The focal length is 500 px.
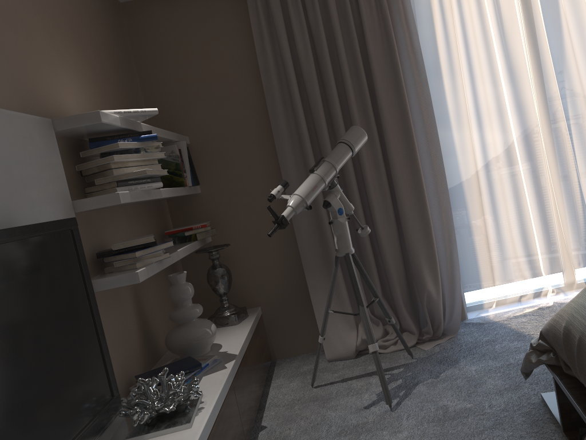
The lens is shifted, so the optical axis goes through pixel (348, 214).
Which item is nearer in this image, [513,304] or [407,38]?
[407,38]

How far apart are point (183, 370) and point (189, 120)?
5.61 feet

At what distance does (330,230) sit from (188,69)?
139cm

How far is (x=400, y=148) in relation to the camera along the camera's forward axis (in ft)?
10.5

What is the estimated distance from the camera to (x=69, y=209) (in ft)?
6.43

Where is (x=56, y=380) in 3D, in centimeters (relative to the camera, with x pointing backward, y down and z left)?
(-142, 47, 83)

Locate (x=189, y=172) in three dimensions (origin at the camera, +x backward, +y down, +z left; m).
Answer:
(-3.05, -0.26, 0.96)

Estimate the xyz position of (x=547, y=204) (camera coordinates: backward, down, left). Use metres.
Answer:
(-3.36, -0.07, -1.33)

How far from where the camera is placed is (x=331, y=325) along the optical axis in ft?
10.6

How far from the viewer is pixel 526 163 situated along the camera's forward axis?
11.2ft

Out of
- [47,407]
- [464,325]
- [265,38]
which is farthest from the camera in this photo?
[464,325]

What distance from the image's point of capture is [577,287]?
3.45m

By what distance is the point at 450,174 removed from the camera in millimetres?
3356

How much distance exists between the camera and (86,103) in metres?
2.41

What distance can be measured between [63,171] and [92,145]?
0.20 meters

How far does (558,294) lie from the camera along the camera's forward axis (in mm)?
3482

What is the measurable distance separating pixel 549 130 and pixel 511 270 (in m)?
0.98

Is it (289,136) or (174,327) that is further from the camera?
(289,136)

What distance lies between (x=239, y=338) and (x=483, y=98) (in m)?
2.14

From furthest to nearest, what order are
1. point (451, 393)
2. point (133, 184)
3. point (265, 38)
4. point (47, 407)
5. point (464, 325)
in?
point (464, 325) > point (265, 38) > point (451, 393) > point (133, 184) > point (47, 407)

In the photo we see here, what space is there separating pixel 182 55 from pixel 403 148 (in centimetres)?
155

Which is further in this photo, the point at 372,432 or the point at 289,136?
the point at 289,136

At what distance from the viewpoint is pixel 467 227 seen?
3.38 metres
